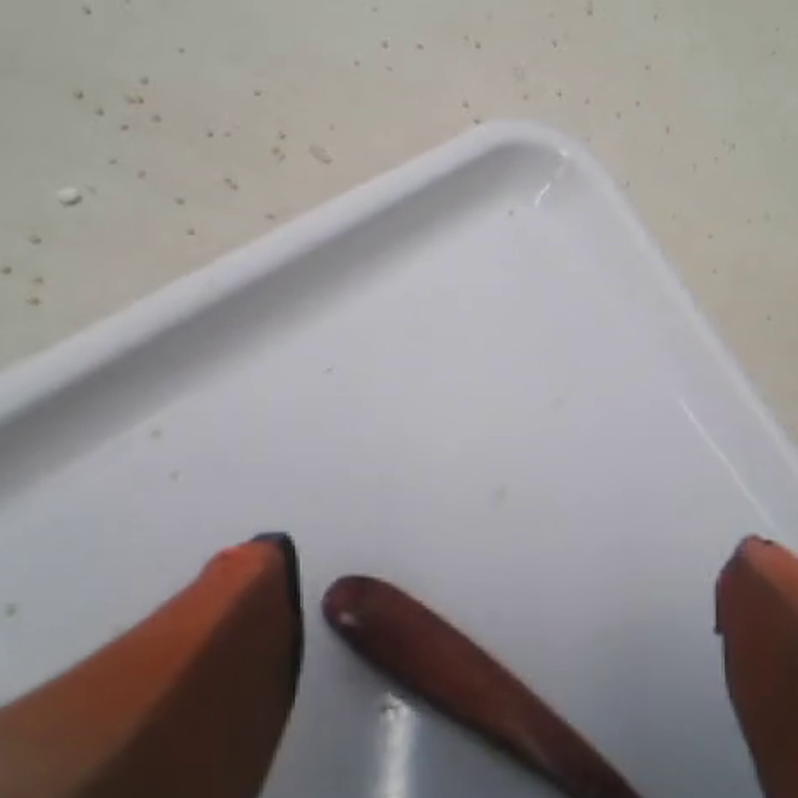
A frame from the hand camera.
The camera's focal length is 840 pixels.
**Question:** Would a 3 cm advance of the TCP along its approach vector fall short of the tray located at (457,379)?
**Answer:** Yes.

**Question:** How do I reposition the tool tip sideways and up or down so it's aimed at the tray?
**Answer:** Left by 1.3 cm, up by 0.4 cm.

